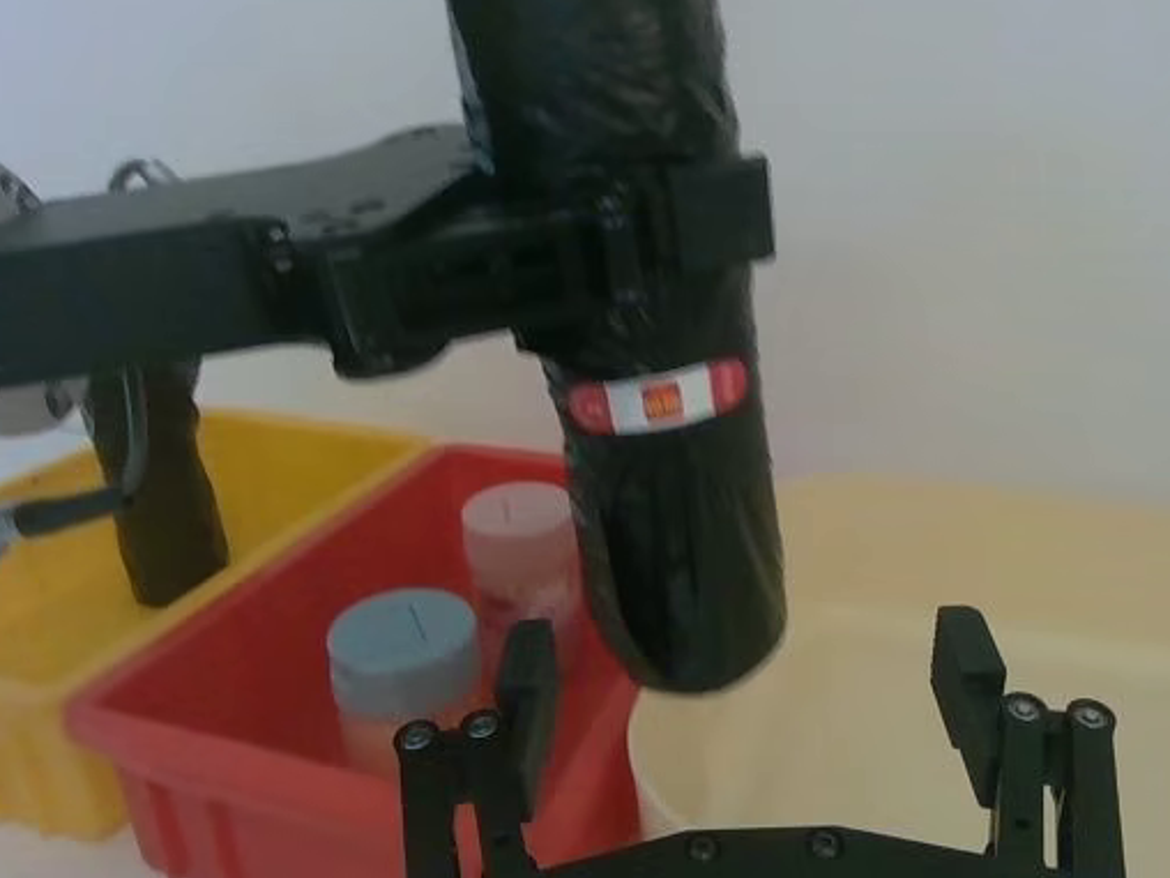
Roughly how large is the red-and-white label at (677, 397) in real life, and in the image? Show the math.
Actual span: about 3.3 cm
Edge pixels: (573, 415), (748, 386)
Apparent span = sqrt((748 - 573)^2 + (415 - 386)^2) = 177 px
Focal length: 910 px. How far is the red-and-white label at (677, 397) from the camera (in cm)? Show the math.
Depth = focal length * actual span / apparent span = 910 * 3.3 / 177 = 17.0 cm
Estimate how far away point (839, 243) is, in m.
0.431
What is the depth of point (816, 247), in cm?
43.6
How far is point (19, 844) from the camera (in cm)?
32.8
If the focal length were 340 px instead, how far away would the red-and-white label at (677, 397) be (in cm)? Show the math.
Depth = focal length * actual span / apparent span = 340 * 3.3 / 177 = 6.3 cm
